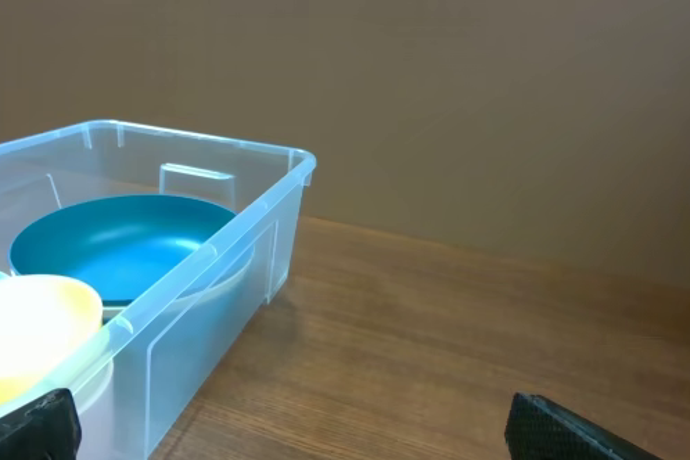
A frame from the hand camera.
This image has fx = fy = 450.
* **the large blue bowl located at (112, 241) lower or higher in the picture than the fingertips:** higher
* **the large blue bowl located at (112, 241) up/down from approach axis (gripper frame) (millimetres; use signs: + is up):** -111
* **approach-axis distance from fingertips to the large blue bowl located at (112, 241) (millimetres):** 341
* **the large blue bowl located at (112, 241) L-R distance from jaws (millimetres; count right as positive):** -196
